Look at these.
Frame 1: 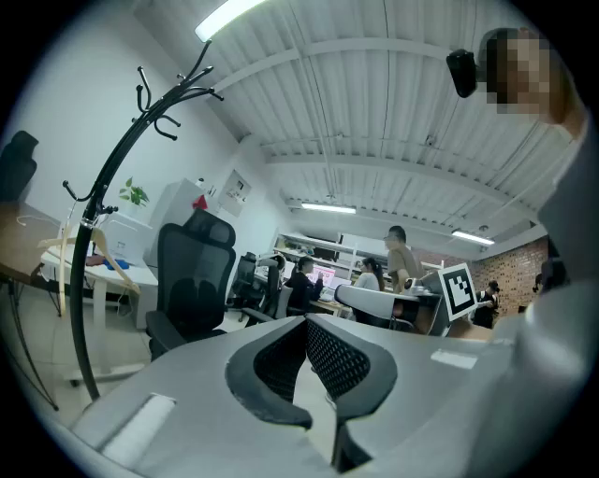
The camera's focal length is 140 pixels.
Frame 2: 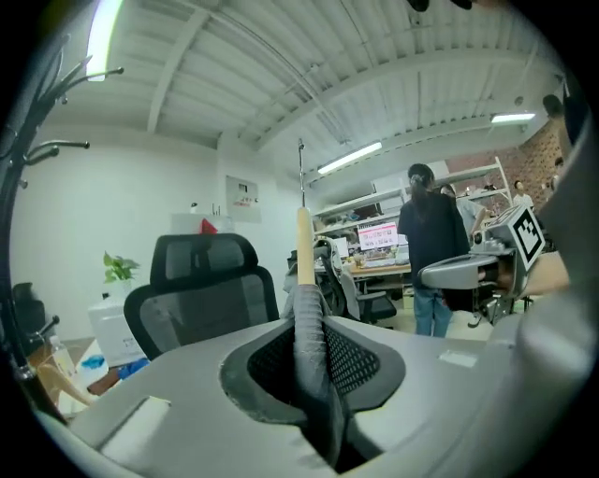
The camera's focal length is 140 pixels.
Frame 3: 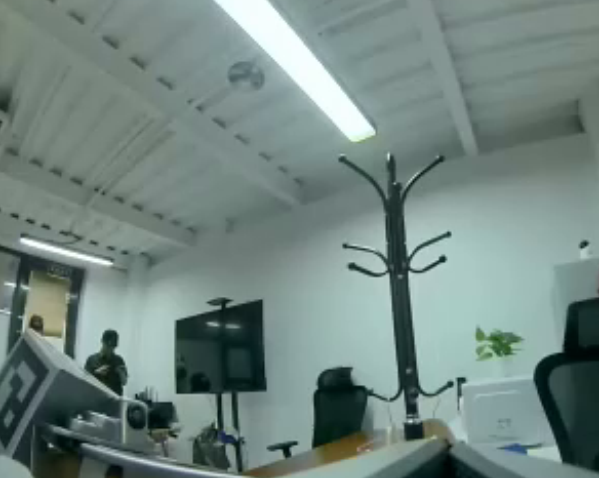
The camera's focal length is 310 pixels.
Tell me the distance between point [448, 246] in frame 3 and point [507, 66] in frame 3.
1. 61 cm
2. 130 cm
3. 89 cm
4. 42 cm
2
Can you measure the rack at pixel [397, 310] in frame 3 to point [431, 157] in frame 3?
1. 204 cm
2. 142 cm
1
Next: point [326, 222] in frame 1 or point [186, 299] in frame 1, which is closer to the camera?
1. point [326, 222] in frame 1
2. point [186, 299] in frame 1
2
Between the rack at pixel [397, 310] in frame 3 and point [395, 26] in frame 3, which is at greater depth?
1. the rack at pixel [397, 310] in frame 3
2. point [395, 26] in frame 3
2
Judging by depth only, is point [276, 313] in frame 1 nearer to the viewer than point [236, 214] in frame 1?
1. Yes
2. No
1
